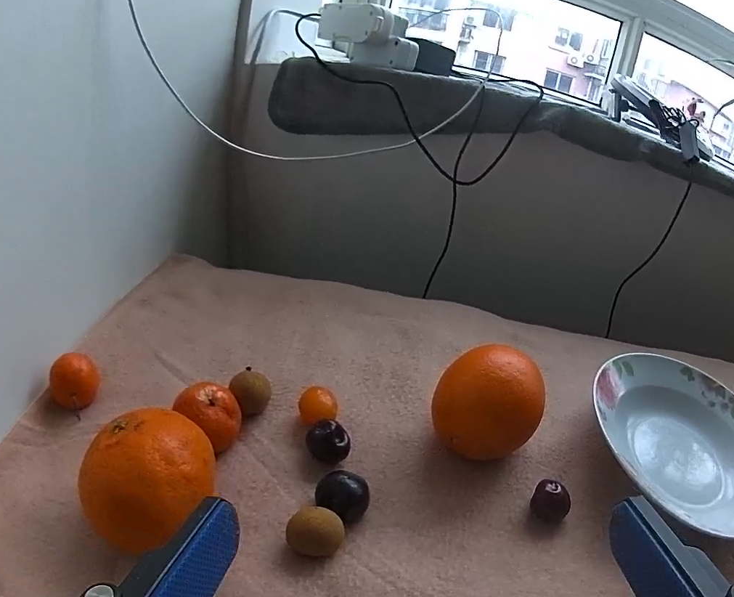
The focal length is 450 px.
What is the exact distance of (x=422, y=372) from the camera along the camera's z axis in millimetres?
312

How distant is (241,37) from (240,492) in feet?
1.55

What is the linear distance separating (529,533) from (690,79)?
4.557 feet

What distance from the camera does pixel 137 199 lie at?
1.147 ft

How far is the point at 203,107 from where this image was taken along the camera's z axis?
424 mm

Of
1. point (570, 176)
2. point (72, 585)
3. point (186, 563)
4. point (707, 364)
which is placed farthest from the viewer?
point (570, 176)

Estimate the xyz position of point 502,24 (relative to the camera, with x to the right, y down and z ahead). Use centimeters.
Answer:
(34.2, -79.1, 104.8)

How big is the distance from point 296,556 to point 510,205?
42.0 cm

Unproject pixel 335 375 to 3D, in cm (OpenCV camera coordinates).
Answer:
(-2.2, 5.2, 30.4)

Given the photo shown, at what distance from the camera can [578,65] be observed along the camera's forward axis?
1059mm

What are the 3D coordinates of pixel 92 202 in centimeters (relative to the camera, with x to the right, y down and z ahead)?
(-20.8, -8.0, 28.7)

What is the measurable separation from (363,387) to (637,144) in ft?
1.35

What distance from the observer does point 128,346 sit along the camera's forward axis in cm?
30.7

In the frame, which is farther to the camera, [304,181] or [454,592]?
[304,181]

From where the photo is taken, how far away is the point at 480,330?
366 millimetres

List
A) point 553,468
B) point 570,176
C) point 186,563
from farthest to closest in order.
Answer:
1. point 570,176
2. point 553,468
3. point 186,563

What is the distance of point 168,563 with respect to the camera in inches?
2.89

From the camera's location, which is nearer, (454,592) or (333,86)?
(454,592)

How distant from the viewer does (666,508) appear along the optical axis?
0.612 feet

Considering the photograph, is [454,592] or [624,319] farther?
[624,319]

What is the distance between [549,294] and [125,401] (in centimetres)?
46.9

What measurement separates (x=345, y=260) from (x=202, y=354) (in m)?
0.27

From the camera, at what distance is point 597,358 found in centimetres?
35.4
